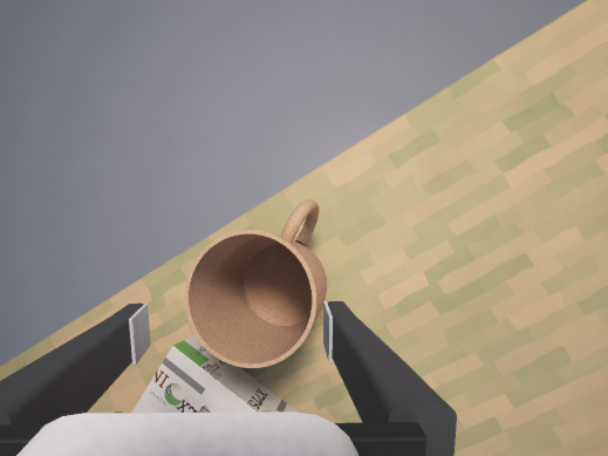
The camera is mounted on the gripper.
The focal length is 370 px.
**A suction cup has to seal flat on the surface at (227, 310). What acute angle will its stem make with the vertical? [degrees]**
89

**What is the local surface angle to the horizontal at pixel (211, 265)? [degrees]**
90

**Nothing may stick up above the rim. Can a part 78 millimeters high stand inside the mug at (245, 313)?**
yes

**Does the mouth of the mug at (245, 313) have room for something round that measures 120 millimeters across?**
no

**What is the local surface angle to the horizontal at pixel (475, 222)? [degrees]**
0

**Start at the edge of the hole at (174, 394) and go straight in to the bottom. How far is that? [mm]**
12

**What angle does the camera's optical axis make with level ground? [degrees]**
81

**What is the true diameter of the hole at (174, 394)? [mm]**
19

